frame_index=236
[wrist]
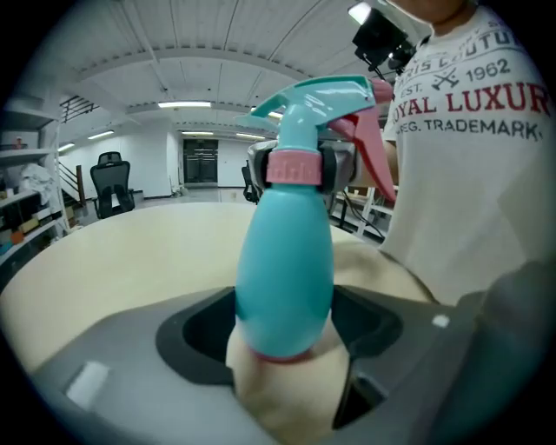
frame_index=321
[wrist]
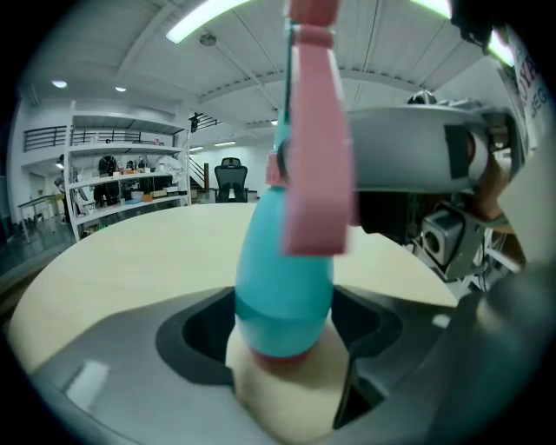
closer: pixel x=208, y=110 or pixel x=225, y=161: pixel x=225, y=161
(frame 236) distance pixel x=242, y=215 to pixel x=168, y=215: 11.3 in
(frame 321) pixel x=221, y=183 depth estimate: 79.2 in
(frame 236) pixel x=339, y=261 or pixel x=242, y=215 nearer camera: pixel x=339, y=261
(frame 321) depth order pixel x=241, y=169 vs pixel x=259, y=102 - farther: pixel x=259, y=102
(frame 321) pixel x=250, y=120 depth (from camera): 141.1 in
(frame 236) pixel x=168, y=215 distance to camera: 15.5 in
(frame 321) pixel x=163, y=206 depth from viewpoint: 83.2 in
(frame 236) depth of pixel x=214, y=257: 9.6 in
